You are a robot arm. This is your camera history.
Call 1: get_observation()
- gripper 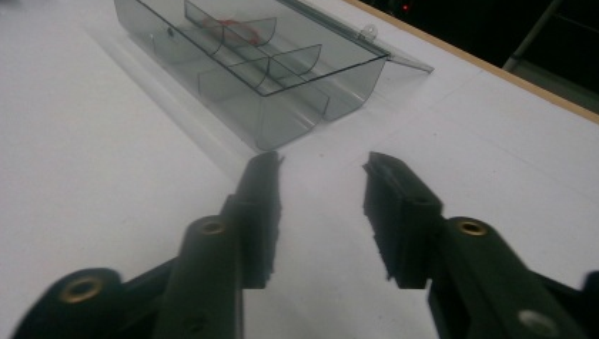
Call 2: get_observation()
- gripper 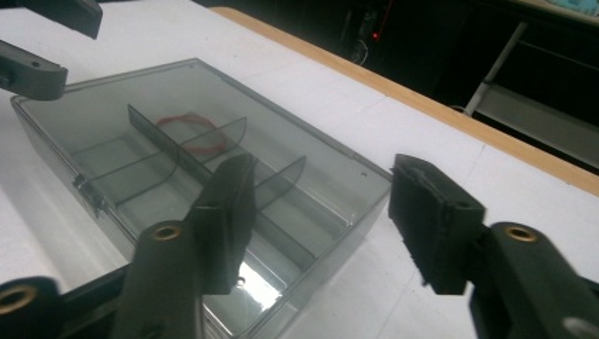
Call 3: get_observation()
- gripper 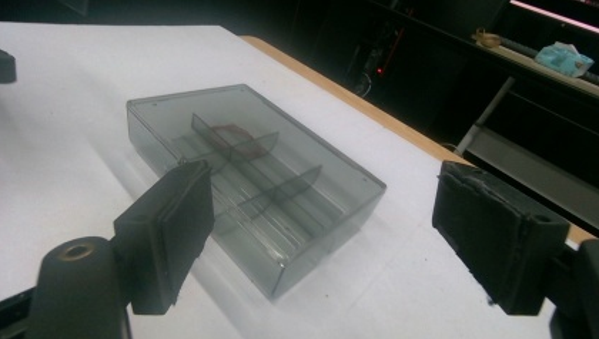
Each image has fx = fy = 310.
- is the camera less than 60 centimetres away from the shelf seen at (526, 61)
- No
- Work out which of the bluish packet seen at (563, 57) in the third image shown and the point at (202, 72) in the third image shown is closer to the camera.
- The point at (202, 72) in the third image shown
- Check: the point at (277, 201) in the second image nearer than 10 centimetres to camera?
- No
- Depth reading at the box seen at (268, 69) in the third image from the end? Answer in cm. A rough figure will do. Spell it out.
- Twenty-four centimetres
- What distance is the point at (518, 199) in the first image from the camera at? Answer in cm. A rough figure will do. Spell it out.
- Twenty-one centimetres
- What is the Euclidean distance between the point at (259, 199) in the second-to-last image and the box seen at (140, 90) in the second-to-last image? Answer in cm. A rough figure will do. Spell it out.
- Twelve centimetres
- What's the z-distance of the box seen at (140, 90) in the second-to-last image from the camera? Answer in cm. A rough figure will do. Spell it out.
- Twenty-two centimetres
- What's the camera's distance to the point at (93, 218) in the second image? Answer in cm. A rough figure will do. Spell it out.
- Seventeen centimetres
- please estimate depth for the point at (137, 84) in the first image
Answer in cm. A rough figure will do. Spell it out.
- Twenty-two centimetres
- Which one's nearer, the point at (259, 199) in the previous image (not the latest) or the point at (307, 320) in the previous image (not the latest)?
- The point at (307, 320) in the previous image (not the latest)
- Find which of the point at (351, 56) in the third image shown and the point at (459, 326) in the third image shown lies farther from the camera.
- The point at (351, 56) in the third image shown
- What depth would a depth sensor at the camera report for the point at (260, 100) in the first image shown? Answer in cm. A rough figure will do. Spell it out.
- Sixteen centimetres
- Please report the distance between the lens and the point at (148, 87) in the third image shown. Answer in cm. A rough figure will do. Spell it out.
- Thirty-six centimetres
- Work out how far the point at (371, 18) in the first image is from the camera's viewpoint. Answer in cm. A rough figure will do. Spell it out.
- Forty-two centimetres
